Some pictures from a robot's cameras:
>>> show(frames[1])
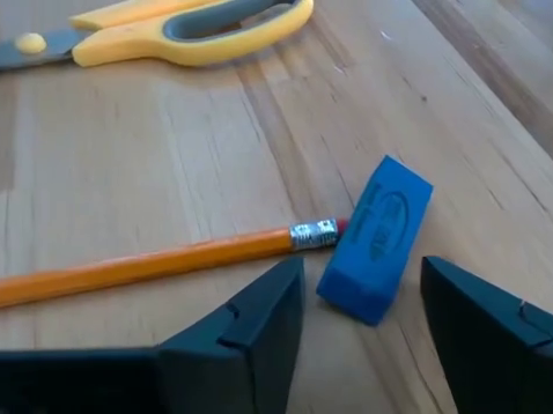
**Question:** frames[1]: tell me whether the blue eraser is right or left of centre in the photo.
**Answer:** right

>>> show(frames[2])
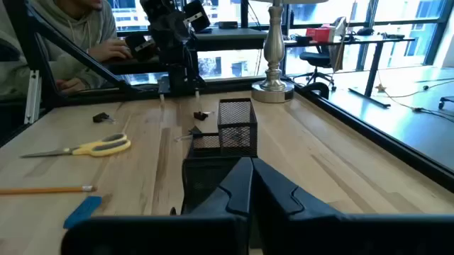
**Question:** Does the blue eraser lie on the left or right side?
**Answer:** left

